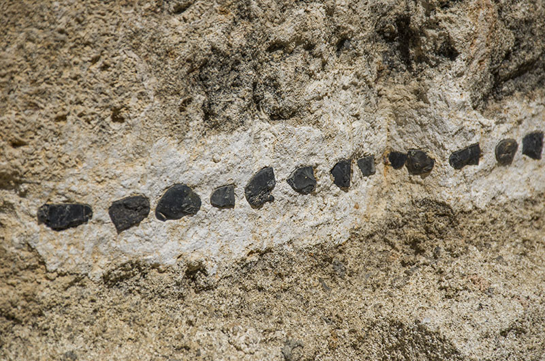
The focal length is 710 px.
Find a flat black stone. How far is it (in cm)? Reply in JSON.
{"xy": [64, 215], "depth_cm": 32.5}
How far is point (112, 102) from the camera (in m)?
0.325
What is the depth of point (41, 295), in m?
0.328
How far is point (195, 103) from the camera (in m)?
0.344
